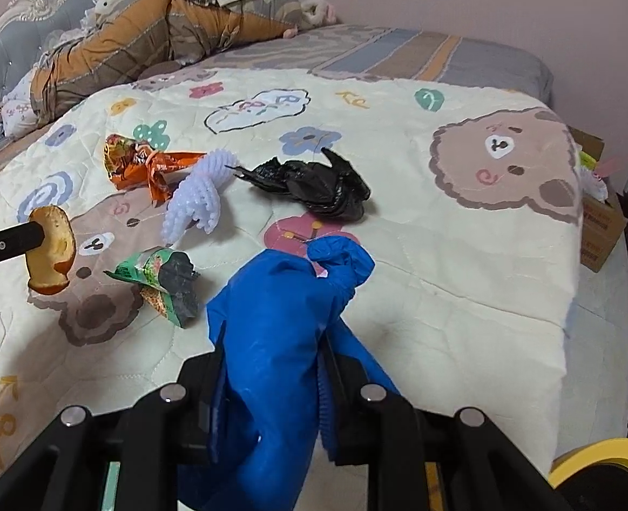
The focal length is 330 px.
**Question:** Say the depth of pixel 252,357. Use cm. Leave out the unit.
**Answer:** 9.0

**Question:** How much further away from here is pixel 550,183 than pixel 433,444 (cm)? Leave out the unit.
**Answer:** 19.3

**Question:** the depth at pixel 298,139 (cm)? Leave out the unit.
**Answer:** 39.7

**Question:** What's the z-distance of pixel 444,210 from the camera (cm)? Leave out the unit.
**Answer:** 29.8

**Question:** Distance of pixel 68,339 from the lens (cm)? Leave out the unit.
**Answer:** 20.8

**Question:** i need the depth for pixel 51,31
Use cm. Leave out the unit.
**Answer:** 106.1

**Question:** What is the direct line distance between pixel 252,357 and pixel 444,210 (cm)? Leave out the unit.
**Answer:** 26.2

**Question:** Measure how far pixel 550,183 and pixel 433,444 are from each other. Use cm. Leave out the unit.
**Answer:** 30.6

